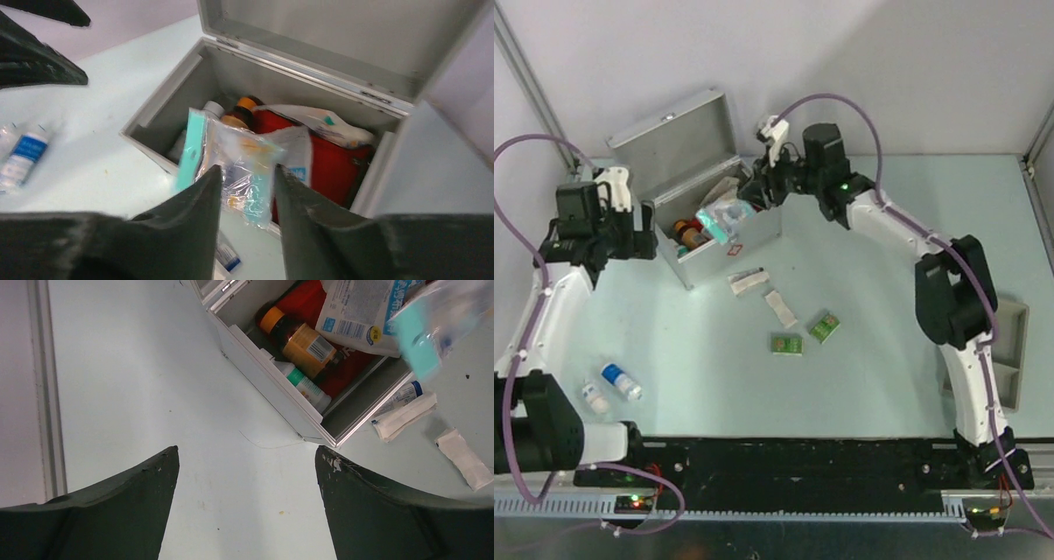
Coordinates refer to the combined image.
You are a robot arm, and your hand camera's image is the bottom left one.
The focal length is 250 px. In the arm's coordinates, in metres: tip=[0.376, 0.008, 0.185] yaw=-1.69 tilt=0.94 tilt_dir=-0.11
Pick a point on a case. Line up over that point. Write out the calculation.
Case: at (268, 385)
Where the gripper would land: (249, 444)
Gap right in the picture ~ 0.019 m
Gap up in the picture ~ 0.058 m
Picture right, in the arm's axes = (cos(yaw), sin(yaw)) = (cos(-1.69), sin(-1.69)) = (-0.119, -0.993)
Picture up, in the arm's axes = (-sin(yaw), cos(yaw)) = (0.993, -0.119)
Move = gap right * picture right + gap up * picture up = 0.019 * (-0.119, -0.993) + 0.058 * (0.993, -0.119) = (0.055, -0.026) m
Goal = tip + move = (0.376, 0.008) + (0.055, -0.026) = (0.431, -0.018) m
Distance to move = sqrt(0.055**2 + (-0.026)**2) = 0.061 m
Lined up before the move (within 0.02 m)? 0.061 >= 0.02, so no
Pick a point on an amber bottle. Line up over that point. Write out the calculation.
Amber bottle: at (299, 341)
Where the gripper would land: (249, 444)
Gap right in the picture ~ 0.056 m
Gap up in the picture ~ 0.113 m
Picture right, in the arm's axes = (cos(yaw), sin(yaw)) = (cos(-1.69), sin(-1.69)) = (-0.119, -0.993)
Picture up, in the arm's axes = (-sin(yaw), cos(yaw)) = (0.993, -0.119)
Move = gap right * picture right + gap up * picture up = 0.056 * (-0.119, -0.993) + 0.113 * (0.993, -0.119) = (0.106, -0.069) m
Goal = tip + move = (0.376, 0.008) + (0.106, -0.069) = (0.482, -0.061) m
Distance to move = sqrt(0.106**2 + (-0.069)**2) = 0.126 m
Lined up before the move (within 0.02 m)? 0.126 >= 0.02, so no
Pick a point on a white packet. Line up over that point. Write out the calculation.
White packet: at (356, 312)
Where the gripper would land: (249, 444)
Gap right in the picture ~ 0.115 m
Gap up in the picture ~ 0.142 m
Picture right, in the arm's axes = (cos(yaw), sin(yaw)) = (cos(-1.69), sin(-1.69)) = (-0.119, -0.993)
Picture up, in the arm's axes = (-sin(yaw), cos(yaw)) = (0.993, -0.119)
Move = gap right * picture right + gap up * picture up = 0.115 * (-0.119, -0.993) + 0.142 * (0.993, -0.119) = (0.127, -0.131) m
Goal = tip + move = (0.376, 0.008) + (0.127, -0.131) = (0.503, -0.123) m
Distance to move = sqrt(0.127**2 + (-0.131)**2) = 0.182 m
Lined up before the move (within 0.02 m)? 0.182 >= 0.02, so no
